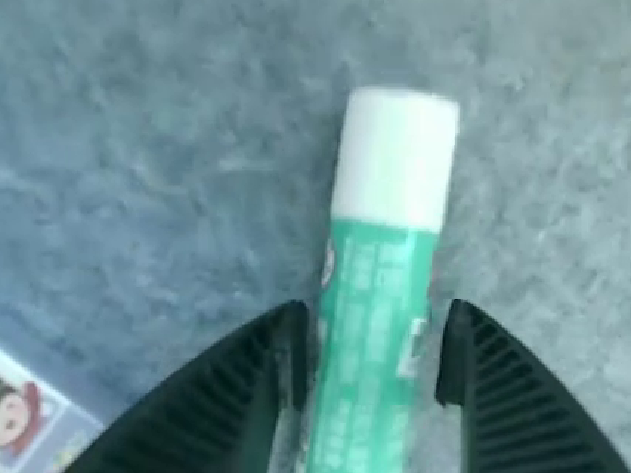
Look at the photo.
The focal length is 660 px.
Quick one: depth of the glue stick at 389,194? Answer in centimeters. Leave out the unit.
11
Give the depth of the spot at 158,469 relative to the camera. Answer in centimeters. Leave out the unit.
9
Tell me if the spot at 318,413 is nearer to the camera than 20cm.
Yes.
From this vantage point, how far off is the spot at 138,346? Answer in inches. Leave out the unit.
5
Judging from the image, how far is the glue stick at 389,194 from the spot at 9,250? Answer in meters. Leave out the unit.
0.07
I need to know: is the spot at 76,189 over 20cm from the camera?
No.
